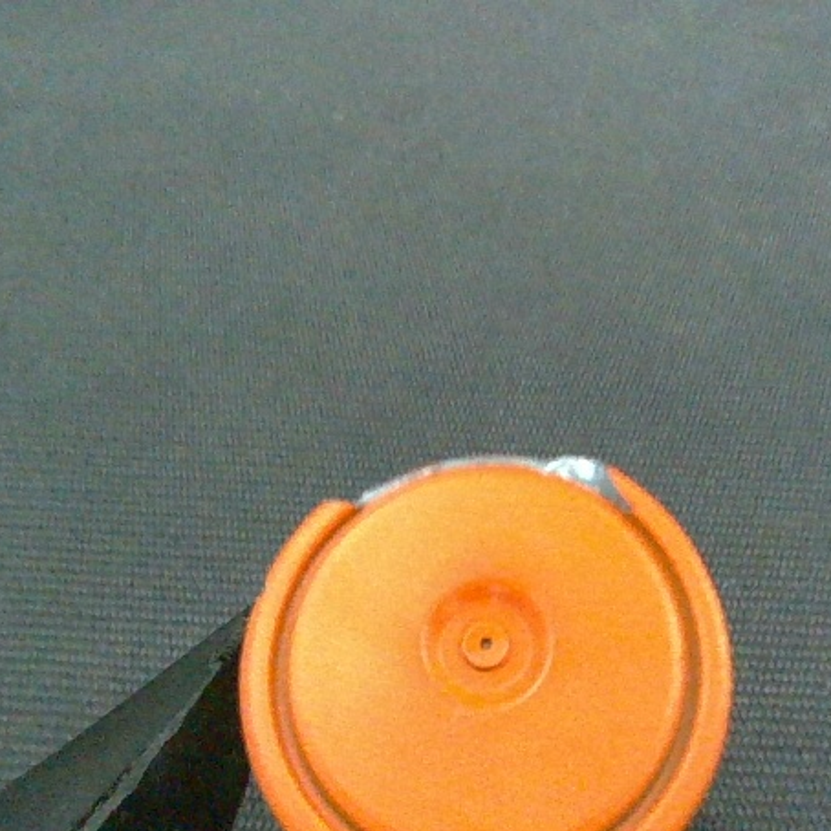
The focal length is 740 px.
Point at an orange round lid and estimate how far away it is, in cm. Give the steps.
Pixel: (484, 678)
Edge pixels: (242, 667), (729, 667)
Size in the image = 729 - 242 = 487 px
Physical size ≈ 4.7 cm
Distance from the camera = focal length · physical size / size in the image = 740 · 4.7 / 487 = 7.1 cm
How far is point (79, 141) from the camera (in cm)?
24.5
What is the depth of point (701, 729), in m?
0.068
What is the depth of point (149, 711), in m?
0.074
